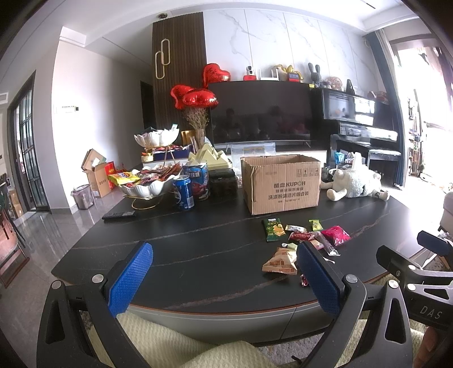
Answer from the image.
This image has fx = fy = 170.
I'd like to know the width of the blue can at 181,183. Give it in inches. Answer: Somewhere near 2.2 inches.
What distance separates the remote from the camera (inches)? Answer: Its depth is about 22.0 inches.
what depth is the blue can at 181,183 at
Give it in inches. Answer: I'd say 21.5 inches.
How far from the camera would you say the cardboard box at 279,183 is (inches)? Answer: Roughly 18.7 inches from the viewpoint.
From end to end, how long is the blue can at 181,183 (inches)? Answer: Roughly 4.6 inches at its longest.
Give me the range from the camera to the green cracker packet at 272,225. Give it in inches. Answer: I'd say 17.5 inches.
